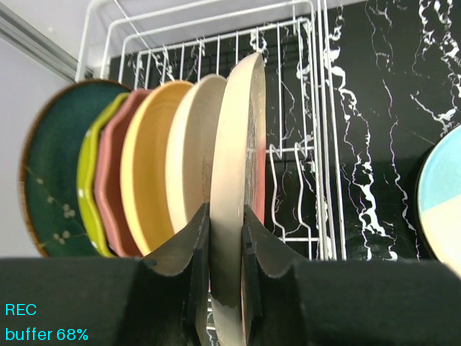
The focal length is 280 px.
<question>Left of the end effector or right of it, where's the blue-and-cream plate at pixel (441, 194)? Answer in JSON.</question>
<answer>{"answer": "right"}</answer>
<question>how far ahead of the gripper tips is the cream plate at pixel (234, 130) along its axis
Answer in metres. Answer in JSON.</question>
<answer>{"answer_m": 0.010}</answer>
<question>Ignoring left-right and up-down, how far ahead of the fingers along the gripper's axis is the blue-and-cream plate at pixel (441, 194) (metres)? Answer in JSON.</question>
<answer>{"answer_m": 0.089}</answer>
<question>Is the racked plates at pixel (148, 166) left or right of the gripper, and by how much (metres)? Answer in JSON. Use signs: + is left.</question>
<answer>{"left_m": 0.061}</answer>
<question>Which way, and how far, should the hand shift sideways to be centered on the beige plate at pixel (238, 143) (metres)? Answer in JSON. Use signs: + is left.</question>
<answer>{"left_m": -0.005}</answer>
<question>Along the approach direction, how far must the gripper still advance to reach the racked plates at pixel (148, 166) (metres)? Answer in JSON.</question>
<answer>{"answer_m": 0.060}</answer>
